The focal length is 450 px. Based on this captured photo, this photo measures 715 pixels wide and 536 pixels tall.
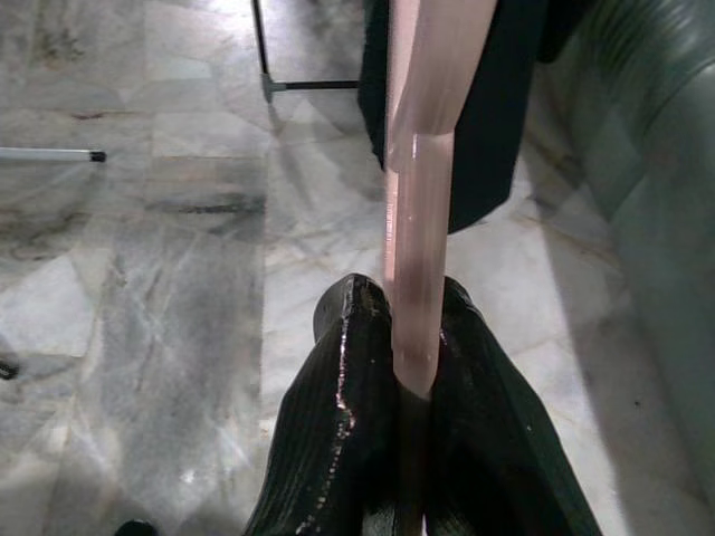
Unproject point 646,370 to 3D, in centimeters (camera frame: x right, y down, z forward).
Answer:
(51.6, 18.8, 80.7)

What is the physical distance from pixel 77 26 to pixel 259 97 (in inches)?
24.67

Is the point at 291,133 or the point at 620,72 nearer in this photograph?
the point at 620,72

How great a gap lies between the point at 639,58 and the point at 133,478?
0.994 meters

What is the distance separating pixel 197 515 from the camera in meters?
0.691

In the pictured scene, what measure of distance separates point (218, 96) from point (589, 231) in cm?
91.1

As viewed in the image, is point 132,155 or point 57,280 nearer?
point 57,280

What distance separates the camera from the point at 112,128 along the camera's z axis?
3.541 feet

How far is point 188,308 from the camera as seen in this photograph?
849 millimetres

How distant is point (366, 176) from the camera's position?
0.984 m

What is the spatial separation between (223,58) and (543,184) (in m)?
0.874

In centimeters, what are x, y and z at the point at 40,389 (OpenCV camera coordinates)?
(-54.7, 21.6, 78.8)

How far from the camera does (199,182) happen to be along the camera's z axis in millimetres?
991

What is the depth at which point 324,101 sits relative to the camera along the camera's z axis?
1113 mm

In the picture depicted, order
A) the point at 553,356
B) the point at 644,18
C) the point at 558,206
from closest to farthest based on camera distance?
the point at 644,18 < the point at 553,356 < the point at 558,206

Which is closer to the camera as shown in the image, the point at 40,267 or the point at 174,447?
the point at 174,447

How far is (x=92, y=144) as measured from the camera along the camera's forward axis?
105.5 cm

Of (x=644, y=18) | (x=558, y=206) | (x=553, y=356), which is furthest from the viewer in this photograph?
(x=558, y=206)

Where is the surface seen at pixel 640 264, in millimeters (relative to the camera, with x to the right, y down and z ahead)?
(468, -1, 746)

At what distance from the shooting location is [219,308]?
84.6 centimetres

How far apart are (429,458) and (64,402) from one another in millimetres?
900

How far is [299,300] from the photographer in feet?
2.779

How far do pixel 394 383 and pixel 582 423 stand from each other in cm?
84.7
